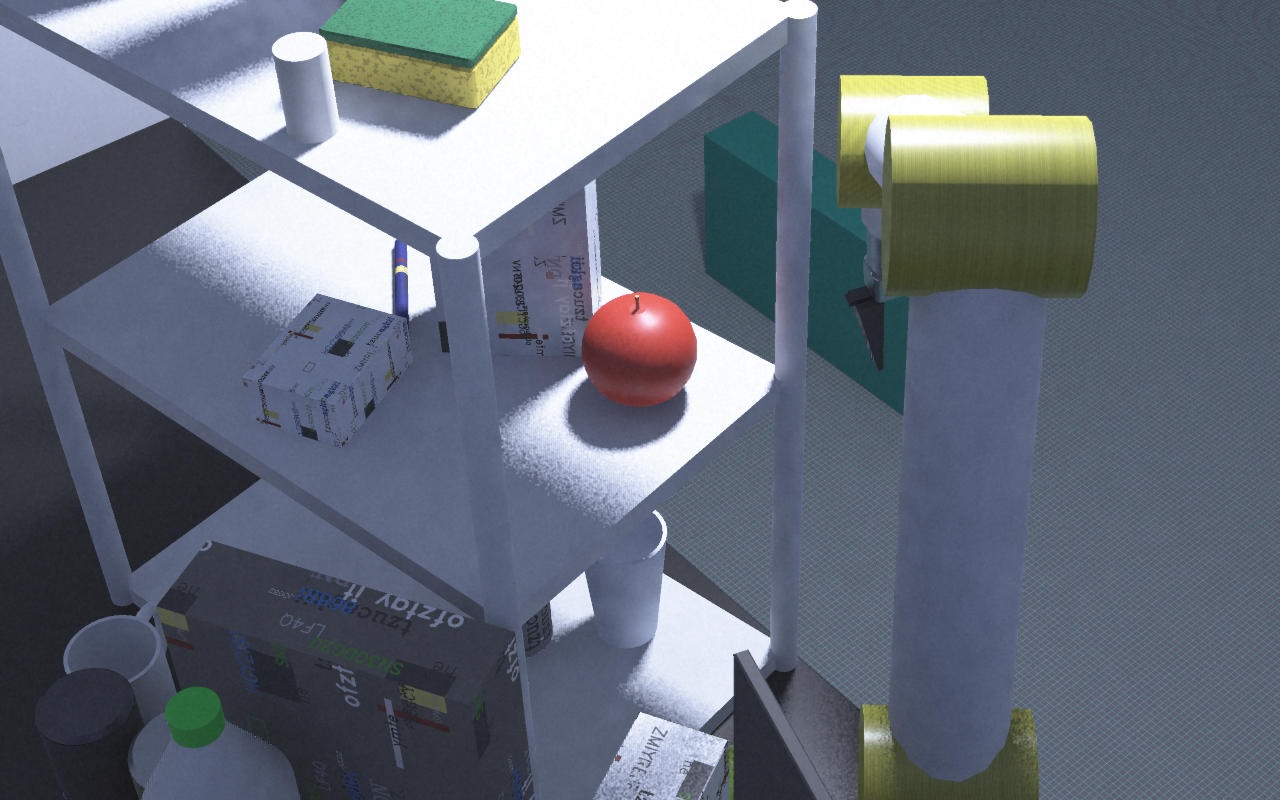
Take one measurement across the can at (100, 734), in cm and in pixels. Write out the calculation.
Actual span ~ 6.1 cm
Edges: (40, 734), (135, 734)
Span in the image = 135 - 40 = 95 px
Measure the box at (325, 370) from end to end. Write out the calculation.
Actual span ~ 10.0 cm
Edges: (279, 428), (375, 310)
Span in the image = sqrt((375 - 279)**2 + (428 - 310)**2) = 152 px
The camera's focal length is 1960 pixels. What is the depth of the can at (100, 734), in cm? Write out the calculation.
Depth = focal length * actual span / span in the image = 1960 * 6.1 / 95 = 125.9 cm
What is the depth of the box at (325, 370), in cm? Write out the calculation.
Depth = focal length * actual span / span in the image = 1960 * 10.0 / 152 = 128.9 cm
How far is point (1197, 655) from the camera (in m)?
2.596
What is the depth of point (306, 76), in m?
0.991
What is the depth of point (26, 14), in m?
1.123
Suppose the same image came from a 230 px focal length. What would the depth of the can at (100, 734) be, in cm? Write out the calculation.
Depth = focal length * actual span / span in the image = 230 * 6.1 / 95 = 14.8 cm
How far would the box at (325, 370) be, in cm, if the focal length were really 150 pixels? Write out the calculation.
Depth = focal length * actual span / span in the image = 150 * 10.0 / 152 = 9.9 cm
